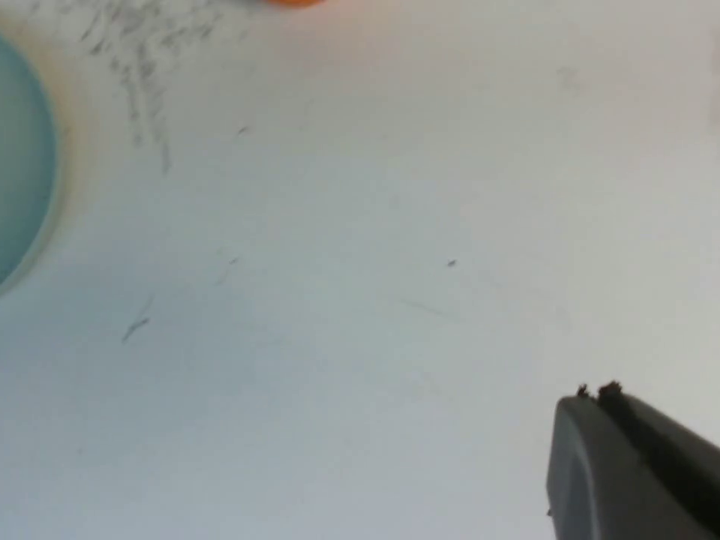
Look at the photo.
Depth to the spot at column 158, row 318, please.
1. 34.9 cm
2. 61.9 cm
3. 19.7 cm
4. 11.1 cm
1
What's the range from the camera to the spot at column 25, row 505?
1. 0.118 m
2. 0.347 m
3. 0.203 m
2
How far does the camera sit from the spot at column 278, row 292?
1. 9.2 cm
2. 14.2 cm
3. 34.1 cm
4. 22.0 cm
3
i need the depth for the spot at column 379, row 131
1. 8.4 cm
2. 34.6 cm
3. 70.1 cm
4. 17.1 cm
2
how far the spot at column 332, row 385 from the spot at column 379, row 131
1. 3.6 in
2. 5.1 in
2
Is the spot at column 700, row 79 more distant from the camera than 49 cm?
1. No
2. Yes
1
